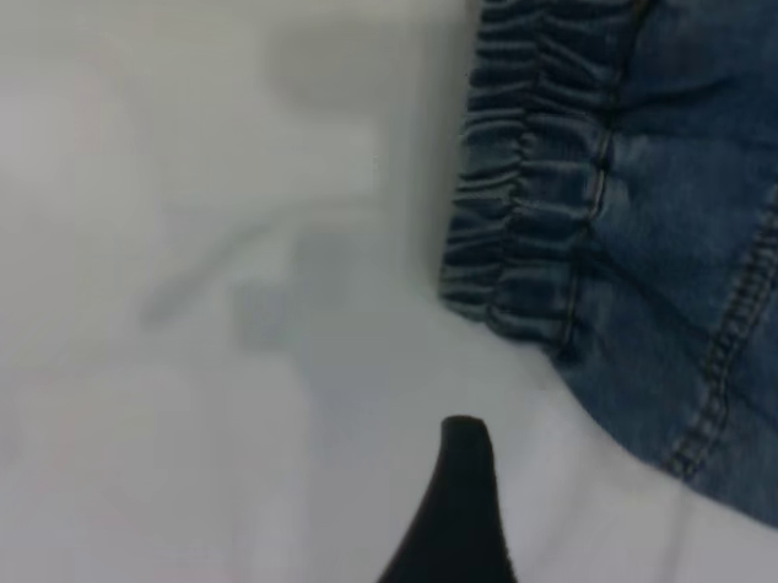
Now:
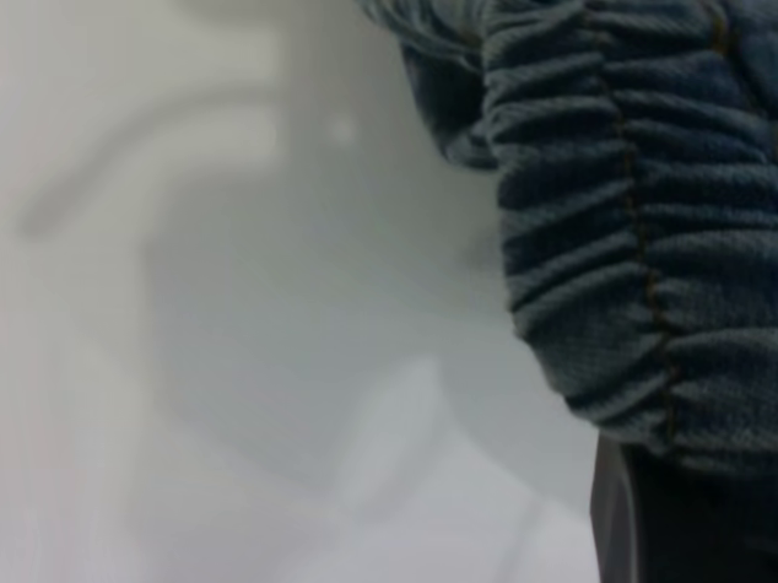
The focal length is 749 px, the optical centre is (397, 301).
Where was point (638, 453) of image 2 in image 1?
on the gripper
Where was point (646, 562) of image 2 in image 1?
on the gripper
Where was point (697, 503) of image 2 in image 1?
on the gripper
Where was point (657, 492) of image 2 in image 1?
on the gripper
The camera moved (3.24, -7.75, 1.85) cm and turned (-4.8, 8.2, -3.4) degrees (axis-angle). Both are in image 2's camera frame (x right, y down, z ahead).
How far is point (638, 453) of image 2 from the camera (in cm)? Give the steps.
Same point in image 1: it moves with the camera, so can't triangulate
Depth ≈ 10.8 cm
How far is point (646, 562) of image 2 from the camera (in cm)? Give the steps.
Same point in image 1: it moves with the camera, so can't triangulate
Depth ≈ 8.2 cm
